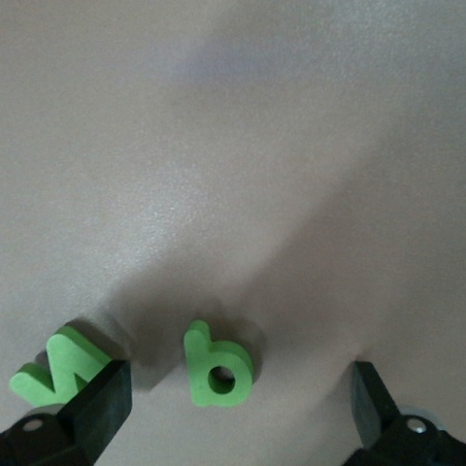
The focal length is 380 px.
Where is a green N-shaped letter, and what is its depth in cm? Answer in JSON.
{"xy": [76, 359], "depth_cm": 14.3}
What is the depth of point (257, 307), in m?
0.14
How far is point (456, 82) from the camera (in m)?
0.12
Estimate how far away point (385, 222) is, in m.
0.13
